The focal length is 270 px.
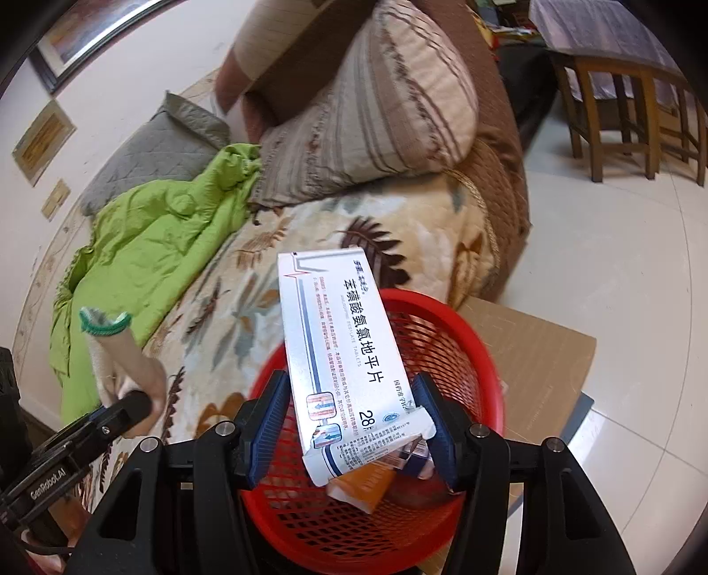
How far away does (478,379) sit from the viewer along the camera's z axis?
133 millimetres

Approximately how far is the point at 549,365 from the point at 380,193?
0.314 m

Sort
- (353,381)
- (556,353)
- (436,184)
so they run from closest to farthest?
1. (353,381)
2. (556,353)
3. (436,184)

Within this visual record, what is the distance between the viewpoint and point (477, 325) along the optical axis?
336 millimetres

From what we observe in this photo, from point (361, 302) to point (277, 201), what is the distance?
0.527 m

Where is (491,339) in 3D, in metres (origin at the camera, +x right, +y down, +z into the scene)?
(0.183, 0.044, 0.313)

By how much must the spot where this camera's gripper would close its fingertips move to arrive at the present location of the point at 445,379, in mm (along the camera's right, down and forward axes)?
(72, 20, 64)

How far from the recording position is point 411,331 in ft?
0.689

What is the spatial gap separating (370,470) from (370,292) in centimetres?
19.3

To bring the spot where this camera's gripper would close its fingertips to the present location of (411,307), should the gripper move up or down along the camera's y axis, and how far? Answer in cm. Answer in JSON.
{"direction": "up", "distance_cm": 3.5}

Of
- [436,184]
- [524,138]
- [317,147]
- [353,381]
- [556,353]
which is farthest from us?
[524,138]

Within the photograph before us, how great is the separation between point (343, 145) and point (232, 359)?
335 mm

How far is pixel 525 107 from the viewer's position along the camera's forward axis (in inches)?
29.99

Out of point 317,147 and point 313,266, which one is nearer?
point 313,266

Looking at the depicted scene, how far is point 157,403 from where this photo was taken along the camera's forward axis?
0.443 feet

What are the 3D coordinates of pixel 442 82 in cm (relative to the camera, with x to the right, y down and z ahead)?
(11.3, -26.9, 23.0)

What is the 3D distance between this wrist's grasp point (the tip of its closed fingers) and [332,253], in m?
0.070

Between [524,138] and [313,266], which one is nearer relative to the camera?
[313,266]

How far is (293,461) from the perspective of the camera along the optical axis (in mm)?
216

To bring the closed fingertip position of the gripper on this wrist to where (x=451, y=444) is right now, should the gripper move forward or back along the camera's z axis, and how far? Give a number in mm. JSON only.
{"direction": "back", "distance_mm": 57}

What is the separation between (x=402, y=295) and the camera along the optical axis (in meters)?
0.200

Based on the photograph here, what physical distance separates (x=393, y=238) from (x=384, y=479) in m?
0.258

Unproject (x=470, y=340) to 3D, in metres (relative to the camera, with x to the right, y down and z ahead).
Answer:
(0.070, 0.020, 0.145)

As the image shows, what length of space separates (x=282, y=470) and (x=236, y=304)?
0.878 feet

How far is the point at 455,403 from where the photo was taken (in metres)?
0.093

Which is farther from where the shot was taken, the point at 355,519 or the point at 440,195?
the point at 440,195

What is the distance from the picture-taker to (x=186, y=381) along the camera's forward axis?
353mm
